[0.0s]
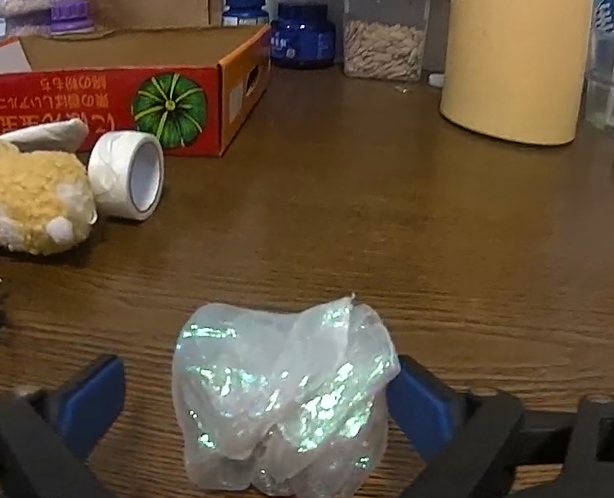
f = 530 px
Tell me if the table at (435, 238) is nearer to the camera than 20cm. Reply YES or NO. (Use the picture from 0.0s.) NO
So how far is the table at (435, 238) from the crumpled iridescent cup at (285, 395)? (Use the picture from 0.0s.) 19.0cm
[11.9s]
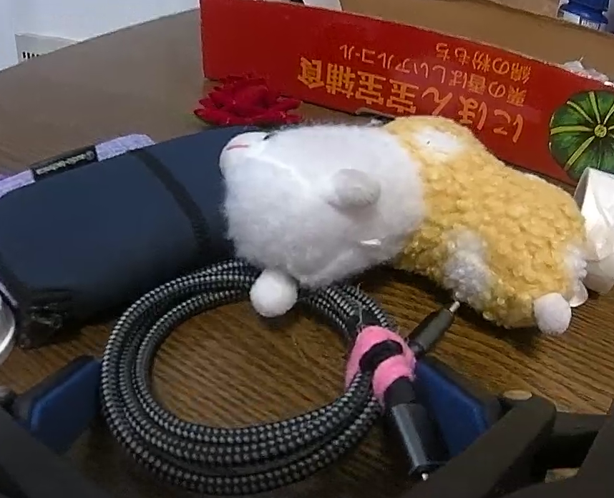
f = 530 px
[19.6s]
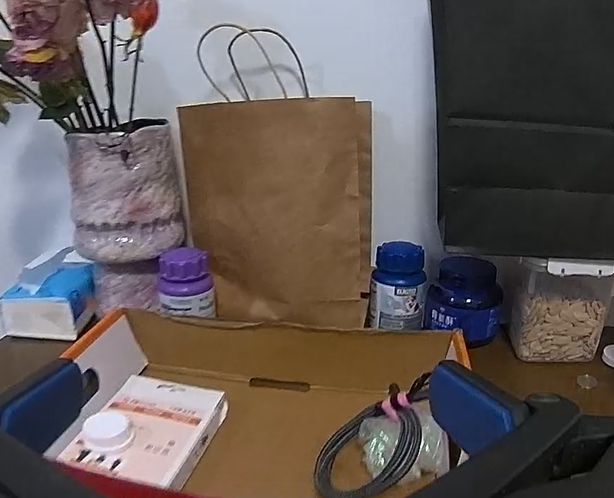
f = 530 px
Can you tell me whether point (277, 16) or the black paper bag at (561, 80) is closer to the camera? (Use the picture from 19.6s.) the black paper bag at (561, 80)
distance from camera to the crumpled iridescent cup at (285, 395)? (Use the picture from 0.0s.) 12.9cm
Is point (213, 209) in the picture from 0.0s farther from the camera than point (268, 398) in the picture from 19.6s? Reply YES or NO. NO
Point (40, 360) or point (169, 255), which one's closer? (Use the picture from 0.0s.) point (40, 360)
